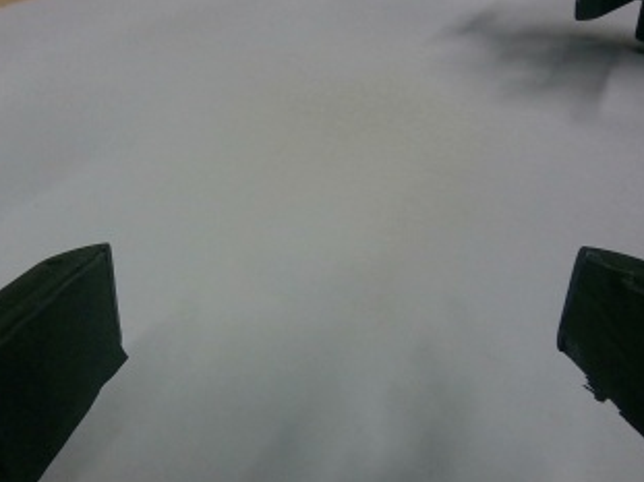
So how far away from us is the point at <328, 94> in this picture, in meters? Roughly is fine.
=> I'd say 0.30 m.
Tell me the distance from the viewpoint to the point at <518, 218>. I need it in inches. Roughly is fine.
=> Close to 9 in.
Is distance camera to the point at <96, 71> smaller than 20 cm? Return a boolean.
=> false
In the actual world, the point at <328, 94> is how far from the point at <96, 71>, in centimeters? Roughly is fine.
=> Around 16 cm, point to point.
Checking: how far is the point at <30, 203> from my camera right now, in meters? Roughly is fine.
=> The depth is 0.20 m.
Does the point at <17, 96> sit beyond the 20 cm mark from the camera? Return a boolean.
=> true
